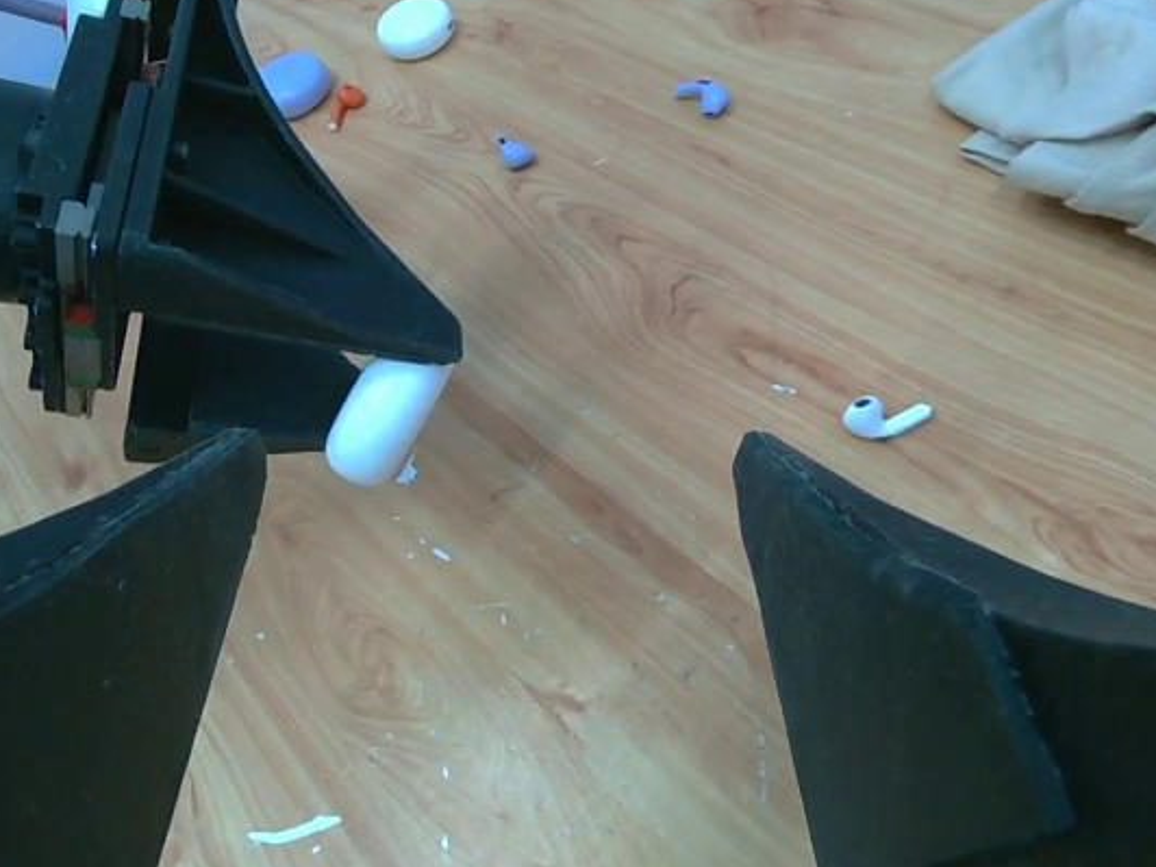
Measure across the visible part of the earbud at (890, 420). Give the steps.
Actual size ≈ 2.8 cm
Edge pixels: (844, 414), (919, 424)
Size in the image = √((919 - 844)² + (424 - 414)²) = 76 px
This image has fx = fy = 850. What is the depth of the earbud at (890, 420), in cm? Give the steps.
Depth = focal length × actual size / size in the image = 850 × 2.8 / 76 = 31.3 cm
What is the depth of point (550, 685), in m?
0.296
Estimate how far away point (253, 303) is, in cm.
18.5
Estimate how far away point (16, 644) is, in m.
0.077
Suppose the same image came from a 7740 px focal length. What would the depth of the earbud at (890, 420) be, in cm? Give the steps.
Depth = focal length × actual size / size in the image = 7740 × 2.8 / 76 = 285.2 cm
